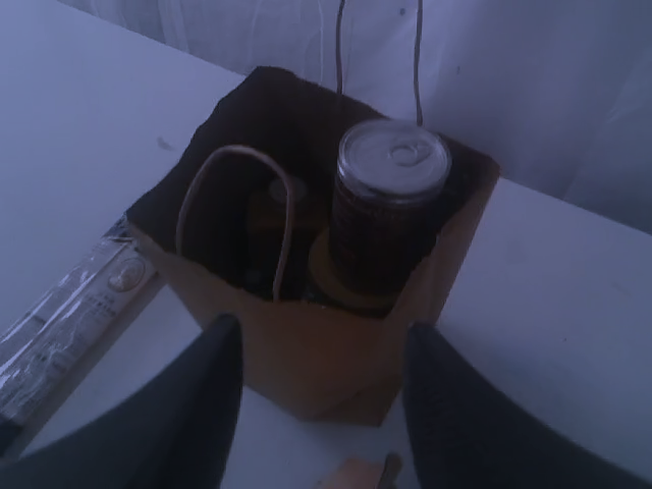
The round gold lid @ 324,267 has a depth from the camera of 0.405 metres.
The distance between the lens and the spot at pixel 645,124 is 0.635 metres.
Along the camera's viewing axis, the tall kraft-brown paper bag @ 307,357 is 0.325 metres out.
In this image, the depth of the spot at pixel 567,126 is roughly 0.691 metres.
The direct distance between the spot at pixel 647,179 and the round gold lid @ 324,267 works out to 0.521 metres.
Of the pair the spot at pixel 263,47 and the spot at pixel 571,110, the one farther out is the spot at pixel 263,47.
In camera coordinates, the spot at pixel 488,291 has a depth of 0.578 metres.
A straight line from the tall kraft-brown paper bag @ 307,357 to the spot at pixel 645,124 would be 0.557 metres long.
